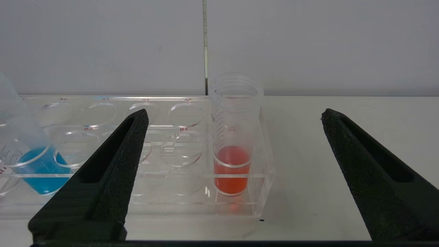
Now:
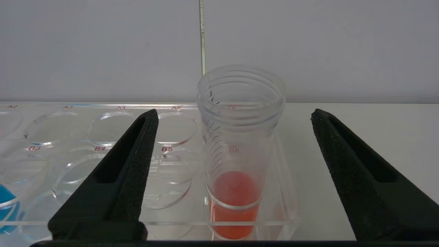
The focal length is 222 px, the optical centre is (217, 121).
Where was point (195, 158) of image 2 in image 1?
[203, 137]
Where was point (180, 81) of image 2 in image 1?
[191, 78]
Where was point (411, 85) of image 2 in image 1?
[384, 79]
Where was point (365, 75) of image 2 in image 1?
[344, 72]
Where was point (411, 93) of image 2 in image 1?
[384, 86]
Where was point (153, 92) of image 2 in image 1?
[170, 86]
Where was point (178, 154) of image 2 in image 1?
[191, 134]
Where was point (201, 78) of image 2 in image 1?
[208, 76]
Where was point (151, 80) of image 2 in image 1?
[168, 77]
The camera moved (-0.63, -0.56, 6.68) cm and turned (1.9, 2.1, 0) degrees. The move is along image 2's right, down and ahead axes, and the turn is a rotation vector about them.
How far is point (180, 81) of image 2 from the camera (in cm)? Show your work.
Match in image 1: (191, 78)
Lens distortion: small
Without the rotation = (191, 78) rotated by (-1.9, -2.1, 0) degrees = (183, 85)
Parallax in y = 85 - 81 = 4 px, too small to triangulate
Estimated depth ≈ 26.5 cm
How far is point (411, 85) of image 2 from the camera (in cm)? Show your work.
Match in image 1: (384, 79)
Lens distortion: small
Without the rotation = (384, 79) rotated by (-1.9, -2.1, 0) degrees = (371, 88)
Parallax in x = 371 - 411 = -40 px
Pixels from centre = 371 - 217 = 154 px
Depth = (focal length · move right - pixels from centre · move ahead) / parallax = (222 · (-0.63) - 154 · 6.68) / (-40) = (-139.86 - 1028.72) / (-40) = -1168.58 / (-40) = 29.2 cm
